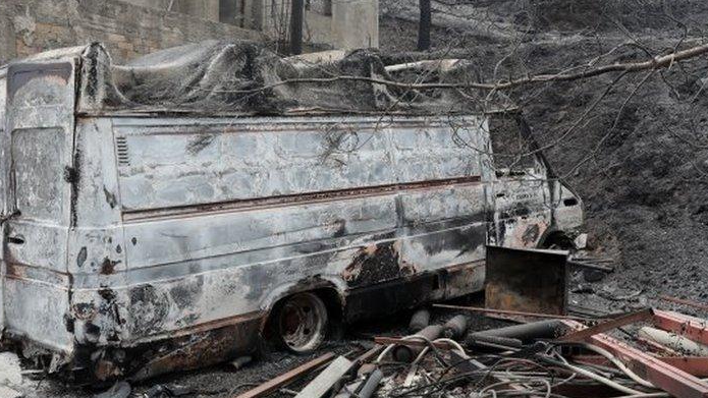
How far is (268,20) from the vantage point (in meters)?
19.3

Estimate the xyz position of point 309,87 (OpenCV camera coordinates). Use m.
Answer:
(-0.38, -0.95, 6.03)

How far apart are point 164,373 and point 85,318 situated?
71 cm

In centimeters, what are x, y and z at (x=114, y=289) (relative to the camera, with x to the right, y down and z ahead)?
(-153, 58, 464)

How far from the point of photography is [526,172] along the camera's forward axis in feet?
25.4

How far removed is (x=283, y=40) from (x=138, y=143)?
1233 centimetres

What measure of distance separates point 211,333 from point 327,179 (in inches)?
61.5

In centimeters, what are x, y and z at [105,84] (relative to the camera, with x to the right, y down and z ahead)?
(-164, -76, 475)

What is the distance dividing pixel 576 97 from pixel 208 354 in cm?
917

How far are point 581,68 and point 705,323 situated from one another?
6.22 ft

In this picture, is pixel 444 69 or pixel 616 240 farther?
pixel 616 240

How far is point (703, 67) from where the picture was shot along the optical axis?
37.5 feet

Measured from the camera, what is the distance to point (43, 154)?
4.90m

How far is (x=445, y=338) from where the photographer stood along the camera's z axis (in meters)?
5.52

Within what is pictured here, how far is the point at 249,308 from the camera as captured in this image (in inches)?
210

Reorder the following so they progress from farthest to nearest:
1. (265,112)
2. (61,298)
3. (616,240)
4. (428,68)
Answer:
1. (616,240)
2. (428,68)
3. (265,112)
4. (61,298)

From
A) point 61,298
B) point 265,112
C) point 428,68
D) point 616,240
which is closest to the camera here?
point 61,298

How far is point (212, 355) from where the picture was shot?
5.21m

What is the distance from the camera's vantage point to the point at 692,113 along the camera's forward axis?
35.2 feet

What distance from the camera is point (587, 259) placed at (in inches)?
371

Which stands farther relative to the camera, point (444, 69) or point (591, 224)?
point (591, 224)

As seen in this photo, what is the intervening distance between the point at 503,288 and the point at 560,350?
77.0 inches

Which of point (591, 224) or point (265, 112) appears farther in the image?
point (591, 224)
